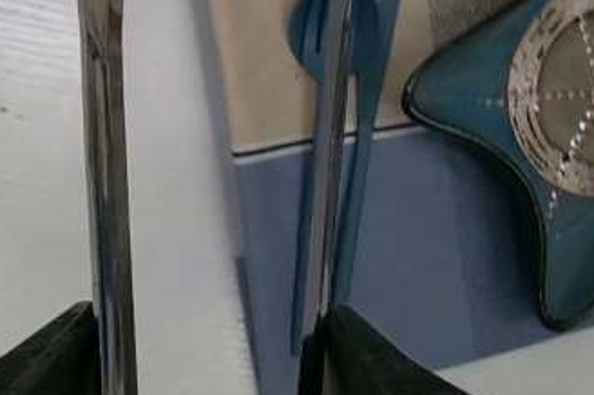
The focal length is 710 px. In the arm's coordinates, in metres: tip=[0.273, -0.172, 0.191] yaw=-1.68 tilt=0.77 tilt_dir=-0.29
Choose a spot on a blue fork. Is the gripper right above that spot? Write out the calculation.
Blue fork: at (361, 29)
Going straight down, the gripper lands at: (163, 222)
Error right in the image ≈ 0.088 m
Error up in the image ≈ 0.085 m
Image right, in the arm's axes = (cos(yaw), sin(yaw)) = (cos(-1.68), sin(-1.68)) = (-0.109, -0.994)
Image up, in the arm's axes = (-sin(yaw), cos(yaw)) = (0.994, -0.109)
Move = error right * image right + error up * image up = 0.088 * (-0.109, -0.994) + 0.085 * (0.994, -0.109) = (0.075, -0.097) m
New position = tip + move = (0.273, -0.172) + (0.075, -0.097) = (0.348, -0.269) m
Length of the move = sqrt(0.075^2 + (-0.097)^2) = 0.123 m
Lined up (within 0.02 m)? 0.123 >= 0.02, so no
